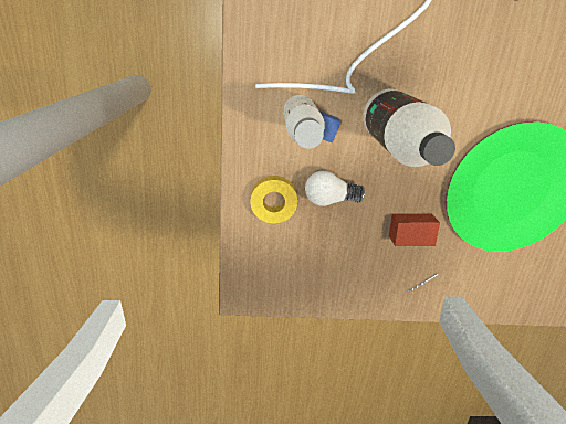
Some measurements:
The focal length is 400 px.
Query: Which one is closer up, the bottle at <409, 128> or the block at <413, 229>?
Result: bottle
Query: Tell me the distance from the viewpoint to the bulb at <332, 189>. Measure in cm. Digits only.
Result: 53.0
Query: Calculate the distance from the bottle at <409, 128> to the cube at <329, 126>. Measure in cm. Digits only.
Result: 13.0
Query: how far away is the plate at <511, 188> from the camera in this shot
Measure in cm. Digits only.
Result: 58.7
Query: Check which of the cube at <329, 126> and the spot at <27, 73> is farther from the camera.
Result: spot at <27, 73>
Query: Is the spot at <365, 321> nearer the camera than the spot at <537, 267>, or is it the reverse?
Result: spot at <537, 267>
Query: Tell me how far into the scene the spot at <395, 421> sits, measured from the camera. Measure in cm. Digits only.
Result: 217.7
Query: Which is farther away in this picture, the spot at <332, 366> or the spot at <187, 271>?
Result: spot at <332, 366>
